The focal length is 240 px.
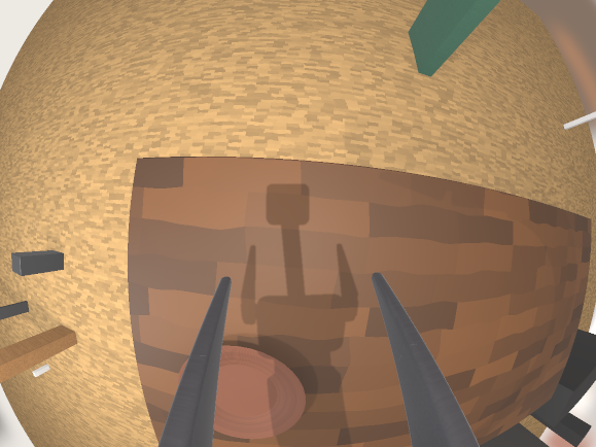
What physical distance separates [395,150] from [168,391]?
1276mm

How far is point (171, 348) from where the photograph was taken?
284 mm

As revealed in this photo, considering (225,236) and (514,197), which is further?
(514,197)

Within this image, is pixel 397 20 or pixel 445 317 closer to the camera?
pixel 445 317

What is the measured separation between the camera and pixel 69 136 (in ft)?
3.358

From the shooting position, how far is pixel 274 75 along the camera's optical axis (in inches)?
43.10

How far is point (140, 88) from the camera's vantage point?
105.9 centimetres

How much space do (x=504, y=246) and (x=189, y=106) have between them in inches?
54.70

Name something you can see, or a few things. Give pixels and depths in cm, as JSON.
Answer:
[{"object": "plate", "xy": [255, 394], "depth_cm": 28.3}]

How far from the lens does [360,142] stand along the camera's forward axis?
1.101 m

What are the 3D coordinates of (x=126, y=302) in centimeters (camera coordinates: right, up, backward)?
(-95.1, -44.0, -101.8)

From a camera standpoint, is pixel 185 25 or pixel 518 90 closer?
pixel 185 25

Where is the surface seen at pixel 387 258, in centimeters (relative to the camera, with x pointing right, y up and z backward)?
(12.1, -4.6, -30.2)

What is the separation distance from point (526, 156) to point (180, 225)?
2.190 m

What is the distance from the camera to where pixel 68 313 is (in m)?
0.984

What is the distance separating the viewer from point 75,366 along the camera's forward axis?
3.167 feet

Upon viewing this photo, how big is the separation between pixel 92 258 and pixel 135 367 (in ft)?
2.333

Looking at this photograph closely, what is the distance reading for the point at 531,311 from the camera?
12.39 inches
